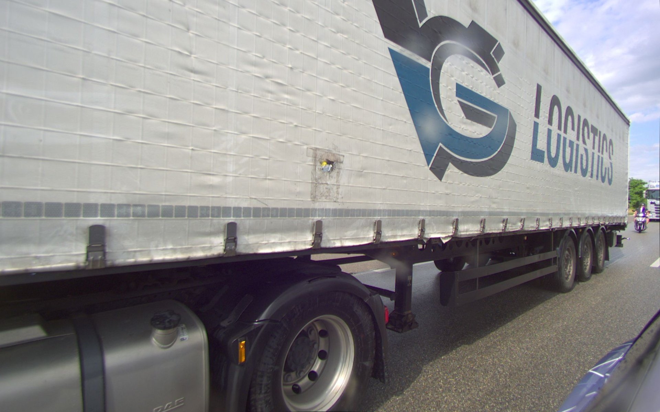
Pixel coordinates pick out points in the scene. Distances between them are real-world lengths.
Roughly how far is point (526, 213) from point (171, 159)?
4243 millimetres

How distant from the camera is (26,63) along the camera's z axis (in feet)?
3.85

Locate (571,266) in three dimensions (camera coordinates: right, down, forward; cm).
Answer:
(435, 109, 603)

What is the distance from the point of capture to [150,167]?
1334 millimetres

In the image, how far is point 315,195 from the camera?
1.87 metres

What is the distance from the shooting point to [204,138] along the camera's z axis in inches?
58.1

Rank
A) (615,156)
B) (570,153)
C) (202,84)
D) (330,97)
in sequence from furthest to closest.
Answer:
(615,156)
(570,153)
(330,97)
(202,84)

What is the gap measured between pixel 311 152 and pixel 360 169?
47 cm

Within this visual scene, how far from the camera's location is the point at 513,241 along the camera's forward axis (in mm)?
5766

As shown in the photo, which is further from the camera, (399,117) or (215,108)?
(399,117)

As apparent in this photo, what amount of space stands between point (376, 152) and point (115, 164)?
1.49 metres

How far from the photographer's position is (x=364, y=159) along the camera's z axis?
215 centimetres

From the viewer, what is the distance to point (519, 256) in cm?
620

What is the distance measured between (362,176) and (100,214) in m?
1.39

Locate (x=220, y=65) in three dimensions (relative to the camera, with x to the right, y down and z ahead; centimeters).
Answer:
(-47, -58, 151)

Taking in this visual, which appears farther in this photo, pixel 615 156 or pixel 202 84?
pixel 615 156

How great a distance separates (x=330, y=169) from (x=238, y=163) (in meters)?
0.58

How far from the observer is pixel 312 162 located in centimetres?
180

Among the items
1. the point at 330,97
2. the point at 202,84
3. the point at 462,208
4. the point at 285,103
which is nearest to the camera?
the point at 202,84

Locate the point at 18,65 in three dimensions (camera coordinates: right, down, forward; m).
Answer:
(-1.05, -0.45, 1.17)

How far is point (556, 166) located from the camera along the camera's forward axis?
16.5 ft

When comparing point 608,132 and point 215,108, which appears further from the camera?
point 608,132

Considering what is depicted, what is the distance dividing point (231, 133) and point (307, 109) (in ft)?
1.40
